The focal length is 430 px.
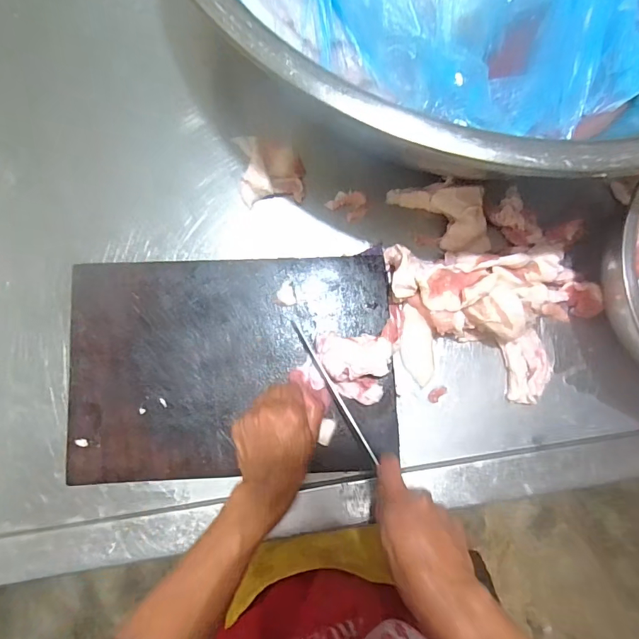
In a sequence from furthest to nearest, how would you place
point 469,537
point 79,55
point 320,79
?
point 469,537 > point 79,55 > point 320,79

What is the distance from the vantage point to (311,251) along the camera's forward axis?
1.812ft

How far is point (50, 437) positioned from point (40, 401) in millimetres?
45

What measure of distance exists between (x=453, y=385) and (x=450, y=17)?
1.436ft

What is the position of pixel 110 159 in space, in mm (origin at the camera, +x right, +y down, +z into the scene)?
(-276, -211, 567)

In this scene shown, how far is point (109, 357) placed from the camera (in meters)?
0.50

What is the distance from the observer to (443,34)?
0.50m

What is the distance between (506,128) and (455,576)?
0.49 metres

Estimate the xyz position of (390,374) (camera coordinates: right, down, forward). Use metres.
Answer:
(0.084, 0.065, 0.506)

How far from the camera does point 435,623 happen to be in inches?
13.68

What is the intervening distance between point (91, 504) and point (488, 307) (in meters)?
0.51

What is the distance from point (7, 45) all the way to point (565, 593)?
6.030ft

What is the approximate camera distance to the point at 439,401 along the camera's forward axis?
0.54 meters

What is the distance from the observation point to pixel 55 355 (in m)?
0.53

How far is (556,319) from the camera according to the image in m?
0.55

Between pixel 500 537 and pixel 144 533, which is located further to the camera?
pixel 500 537

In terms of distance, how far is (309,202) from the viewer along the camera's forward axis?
21.51 inches

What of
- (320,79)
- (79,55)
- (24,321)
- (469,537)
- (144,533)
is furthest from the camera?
(469,537)

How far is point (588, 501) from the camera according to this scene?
1.32 m

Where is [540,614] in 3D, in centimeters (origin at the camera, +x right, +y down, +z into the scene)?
(66.2, 88.5, 128.5)

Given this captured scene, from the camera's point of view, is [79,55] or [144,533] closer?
[144,533]

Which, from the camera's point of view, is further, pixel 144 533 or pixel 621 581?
pixel 621 581

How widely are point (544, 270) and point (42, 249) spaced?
0.62m
